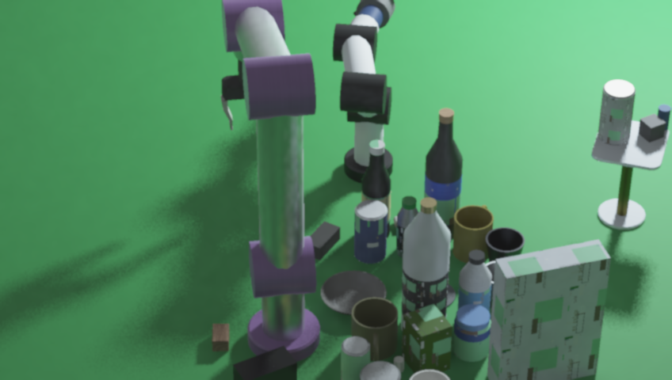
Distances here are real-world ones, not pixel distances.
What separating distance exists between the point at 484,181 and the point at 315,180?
0.364 m

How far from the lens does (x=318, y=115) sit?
4131 millimetres

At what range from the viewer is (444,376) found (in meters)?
3.308

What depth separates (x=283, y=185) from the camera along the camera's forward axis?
3.253 metres

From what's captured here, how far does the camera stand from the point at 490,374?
135.88 inches

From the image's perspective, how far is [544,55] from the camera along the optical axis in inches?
170.28

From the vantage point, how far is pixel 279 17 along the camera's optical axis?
3.590 metres

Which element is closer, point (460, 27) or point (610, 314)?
point (610, 314)

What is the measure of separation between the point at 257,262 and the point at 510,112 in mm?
989

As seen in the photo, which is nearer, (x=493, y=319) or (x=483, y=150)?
(x=493, y=319)

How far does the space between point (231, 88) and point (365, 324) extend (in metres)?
0.563

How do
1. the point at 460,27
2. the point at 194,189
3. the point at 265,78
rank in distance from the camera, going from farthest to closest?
the point at 460,27 > the point at 194,189 > the point at 265,78

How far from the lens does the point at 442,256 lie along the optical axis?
3425 millimetres

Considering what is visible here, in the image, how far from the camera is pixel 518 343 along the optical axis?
11.027 ft

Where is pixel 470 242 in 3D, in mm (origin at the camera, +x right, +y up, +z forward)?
(272, -107, 3694)

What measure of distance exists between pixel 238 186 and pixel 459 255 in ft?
1.708

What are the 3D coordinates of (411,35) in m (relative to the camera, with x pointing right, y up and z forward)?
(0.182, 0.372, 4.391)

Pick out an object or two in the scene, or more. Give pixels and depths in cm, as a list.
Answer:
- bottle (425,261): 341.9 cm
- can (370,231): 366.8 cm
